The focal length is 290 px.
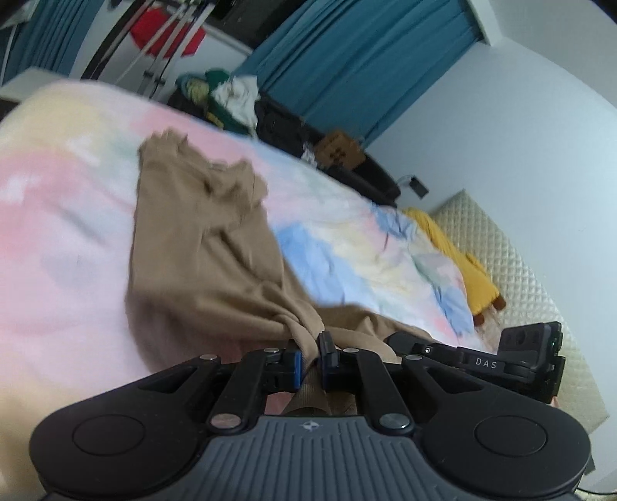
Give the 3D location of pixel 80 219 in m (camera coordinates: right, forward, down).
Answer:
(-0.281, 0.265, -0.063)

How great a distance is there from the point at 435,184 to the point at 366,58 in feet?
3.49

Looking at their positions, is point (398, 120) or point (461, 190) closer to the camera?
point (461, 190)

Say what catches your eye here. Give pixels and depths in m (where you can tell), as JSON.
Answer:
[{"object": "bed before blue curtains", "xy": [362, 66], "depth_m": 1.691}, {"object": "yellow garment", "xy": [459, 262]}, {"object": "tan garment", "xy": [200, 246]}, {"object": "quilted cream headboard", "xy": [512, 277], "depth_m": 1.412}]

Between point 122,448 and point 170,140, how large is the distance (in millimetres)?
566

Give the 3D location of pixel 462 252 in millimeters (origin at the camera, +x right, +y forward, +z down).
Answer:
(936, 1605, -120)

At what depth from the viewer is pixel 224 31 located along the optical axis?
49.03 inches

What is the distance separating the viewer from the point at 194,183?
44.7 cm

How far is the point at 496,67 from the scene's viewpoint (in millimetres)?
1523

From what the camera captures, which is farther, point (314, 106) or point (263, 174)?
point (314, 106)

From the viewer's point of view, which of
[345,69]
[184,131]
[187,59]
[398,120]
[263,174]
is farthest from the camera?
[398,120]

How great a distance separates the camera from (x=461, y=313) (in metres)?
1.16

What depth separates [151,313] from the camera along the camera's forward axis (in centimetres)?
27.4

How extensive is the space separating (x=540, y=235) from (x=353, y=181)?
121.9cm

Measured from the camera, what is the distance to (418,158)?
2.00 meters

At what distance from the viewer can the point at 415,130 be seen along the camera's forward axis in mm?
2034

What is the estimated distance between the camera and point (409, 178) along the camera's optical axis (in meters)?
2.03

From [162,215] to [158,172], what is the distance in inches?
4.20
